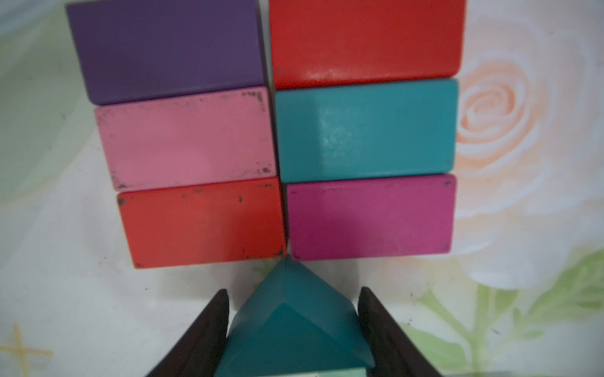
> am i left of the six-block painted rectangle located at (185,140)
No.
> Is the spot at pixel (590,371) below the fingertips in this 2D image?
Yes.
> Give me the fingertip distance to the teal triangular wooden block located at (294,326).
2.6cm.
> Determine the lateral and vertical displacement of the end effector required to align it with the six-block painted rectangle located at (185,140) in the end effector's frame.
4.0cm left, 6.6cm up.
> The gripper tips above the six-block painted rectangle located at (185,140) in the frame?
No.
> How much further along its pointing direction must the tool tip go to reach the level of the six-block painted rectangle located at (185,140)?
1.3cm.
